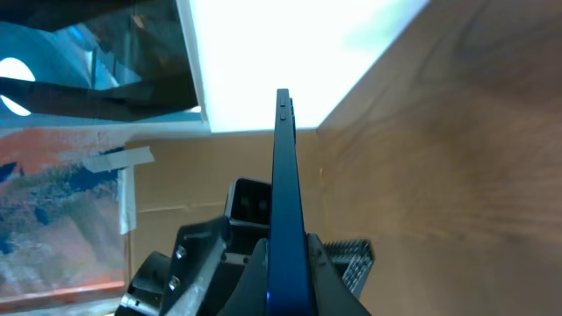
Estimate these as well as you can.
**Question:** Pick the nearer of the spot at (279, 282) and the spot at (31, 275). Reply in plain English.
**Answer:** It looks like the spot at (279, 282) is nearer.

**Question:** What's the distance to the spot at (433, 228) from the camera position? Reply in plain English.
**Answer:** Roughly 45 cm from the viewpoint.

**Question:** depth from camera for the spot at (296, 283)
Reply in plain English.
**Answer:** The camera is 6 cm from the spot at (296, 283).

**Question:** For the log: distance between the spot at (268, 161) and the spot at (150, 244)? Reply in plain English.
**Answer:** Looks like 41 cm.

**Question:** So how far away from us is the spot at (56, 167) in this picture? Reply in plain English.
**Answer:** It's 81 cm away.

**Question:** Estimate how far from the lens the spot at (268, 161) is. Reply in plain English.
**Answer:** About 90 cm.

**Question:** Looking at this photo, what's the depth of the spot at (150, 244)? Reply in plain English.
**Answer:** About 80 cm from the camera.

